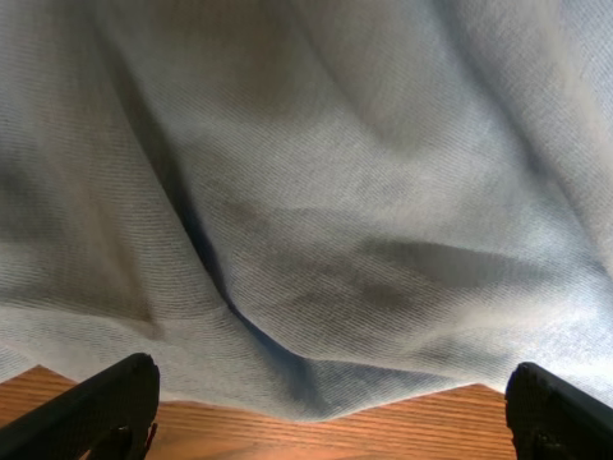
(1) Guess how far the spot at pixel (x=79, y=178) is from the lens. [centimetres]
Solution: 10.6 centimetres
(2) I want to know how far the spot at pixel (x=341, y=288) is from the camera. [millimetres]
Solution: 122 millimetres
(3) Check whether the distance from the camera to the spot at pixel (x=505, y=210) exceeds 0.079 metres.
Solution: yes
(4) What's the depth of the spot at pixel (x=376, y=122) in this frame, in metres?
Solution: 0.098 metres
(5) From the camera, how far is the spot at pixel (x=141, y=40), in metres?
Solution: 0.092 metres
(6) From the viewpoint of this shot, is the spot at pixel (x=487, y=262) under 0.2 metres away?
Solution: yes
